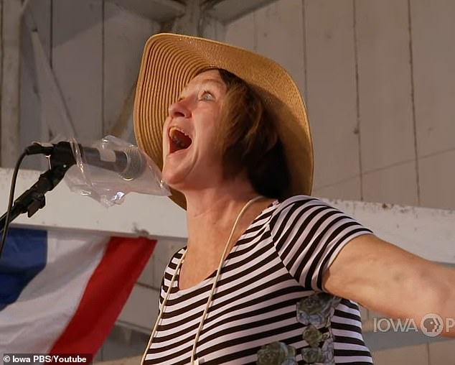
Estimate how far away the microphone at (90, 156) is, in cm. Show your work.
Edges: (25, 153), (141, 154)
Actual size parallel to the image plane ≈ 16.4 cm
Apparent size = √((141 - 25)² + (154 - 153)²) = 116 px
Focal length ≈ 1960 px
Depth = focal length · actual size / apparent size = 1960 · 16.4 / 116 = 277.1 cm
